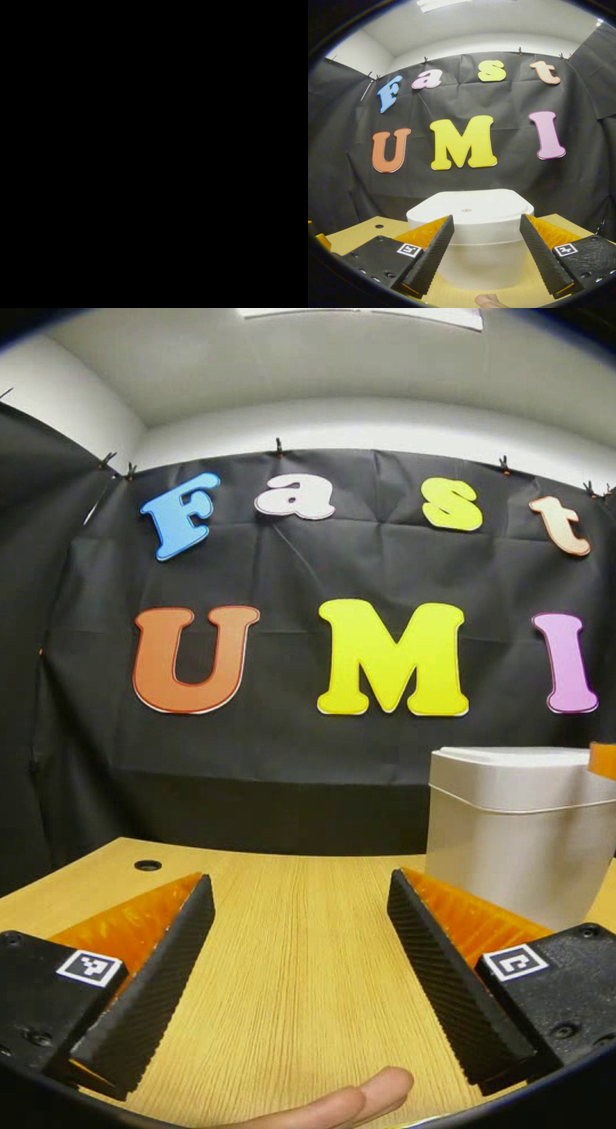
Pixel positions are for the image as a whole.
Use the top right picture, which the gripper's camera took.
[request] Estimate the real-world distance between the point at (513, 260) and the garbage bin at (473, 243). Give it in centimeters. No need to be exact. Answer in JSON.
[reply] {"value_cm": 9}
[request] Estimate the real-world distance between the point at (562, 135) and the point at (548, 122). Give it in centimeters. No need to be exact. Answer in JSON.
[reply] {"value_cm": 11}
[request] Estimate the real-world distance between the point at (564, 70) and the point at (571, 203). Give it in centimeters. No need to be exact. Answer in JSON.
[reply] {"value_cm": 105}
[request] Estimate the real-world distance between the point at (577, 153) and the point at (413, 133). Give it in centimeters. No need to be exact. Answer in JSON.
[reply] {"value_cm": 97}
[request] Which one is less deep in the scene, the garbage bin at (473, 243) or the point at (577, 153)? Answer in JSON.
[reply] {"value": "garbage bin at (473, 243)"}
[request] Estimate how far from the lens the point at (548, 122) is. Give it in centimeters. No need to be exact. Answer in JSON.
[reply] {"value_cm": 61}
